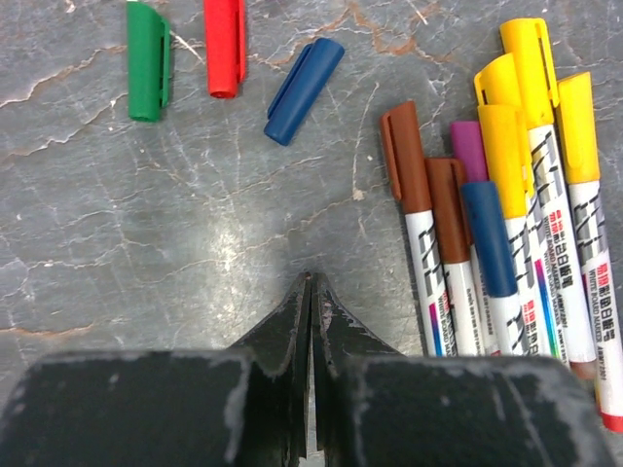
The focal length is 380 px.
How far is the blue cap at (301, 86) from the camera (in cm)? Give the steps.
Physical span ~ 4.1 cm
Edge pixels: (271, 137), (330, 40)
Apparent span = sqrt((330 - 271)**2 + (137 - 40)**2) = 114 px
Depth = focal length * physical span / apparent span = 380 * 4.1 / 114 = 13.7 cm
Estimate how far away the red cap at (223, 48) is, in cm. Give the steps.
Physical span ~ 1.4 cm
Edge pixels: (206, 49), (244, 48)
Apparent span = sqrt((244 - 206)**2 + (49 - 48)**2) = 38 px
Depth = focal length * physical span / apparent span = 380 * 1.4 / 38 = 14.0 cm
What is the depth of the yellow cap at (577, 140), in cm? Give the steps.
Physical span ~ 3.9 cm
Edge pixels: (571, 76), (582, 182)
Apparent span = sqrt((582 - 571)**2 + (182 - 76)**2) = 107 px
Depth = focal length * physical span / apparent span = 380 * 3.9 / 107 = 13.9 cm
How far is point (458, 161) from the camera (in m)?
0.138
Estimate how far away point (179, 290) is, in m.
0.152
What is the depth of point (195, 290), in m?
0.152
